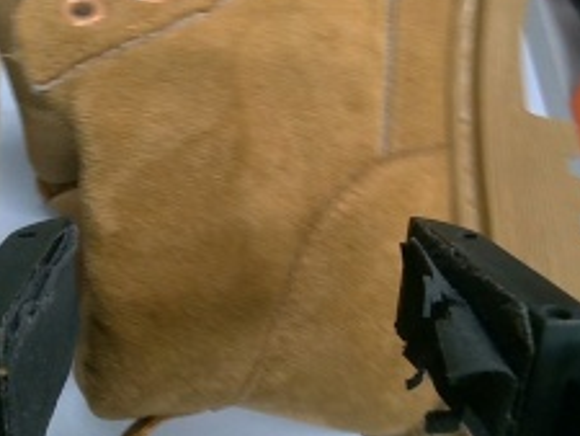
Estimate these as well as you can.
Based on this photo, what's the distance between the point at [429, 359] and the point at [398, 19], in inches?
Around 3.5 in.

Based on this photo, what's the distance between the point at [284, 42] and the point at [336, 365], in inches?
Around 3.0 in.

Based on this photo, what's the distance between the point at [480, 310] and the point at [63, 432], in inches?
Around 5.6 in.

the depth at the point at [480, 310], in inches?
Around 3.3 in.

